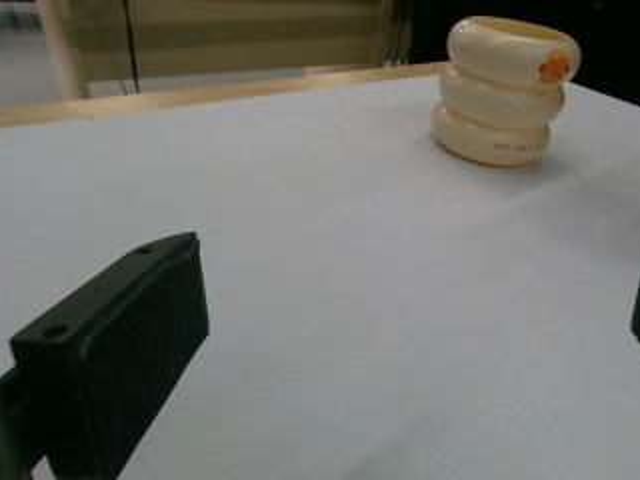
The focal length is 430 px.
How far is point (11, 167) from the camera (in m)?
0.272
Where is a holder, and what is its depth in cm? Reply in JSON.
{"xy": [503, 91], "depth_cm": 31.8}
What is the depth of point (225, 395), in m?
0.165
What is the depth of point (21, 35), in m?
2.646
